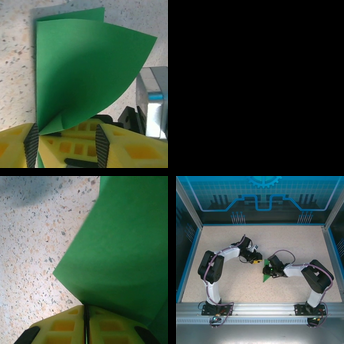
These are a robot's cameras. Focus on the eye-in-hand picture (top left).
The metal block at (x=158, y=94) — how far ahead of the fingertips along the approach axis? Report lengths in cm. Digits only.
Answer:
2.4
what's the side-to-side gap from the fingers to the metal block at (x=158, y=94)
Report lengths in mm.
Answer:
right: 57
